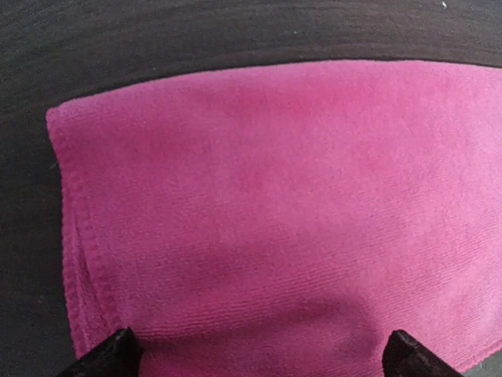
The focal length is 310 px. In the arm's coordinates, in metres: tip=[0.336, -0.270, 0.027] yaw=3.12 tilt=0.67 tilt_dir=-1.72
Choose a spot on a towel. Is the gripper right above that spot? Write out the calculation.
Towel: at (306, 210)
Going straight down, the gripper lands at: (260, 350)
Error right in the picture ≈ 0.015 m
Error up in the picture ≈ 0.048 m
Picture right, in the arm's axes = (cos(yaw), sin(yaw)) = (cos(3.12), sin(3.12)) = (-1.000, 0.022)
Picture up, in the arm's axes = (-sin(yaw), cos(yaw)) = (-0.022, -1.000)
Move = error right * picture right + error up * picture up = 0.015 * (-1.000, 0.022) + 0.048 * (-0.022, -1.000) = (-0.016, -0.048) m
Goal = tip + move = (0.336, -0.270) + (-0.016, -0.048) = (0.320, -0.318) m
Length of the move = sqrt((-0.016)^2 + (-0.048)^2) = 0.051 m
Lined up (within 0.02 m)? 0.051 >= 0.02, so no
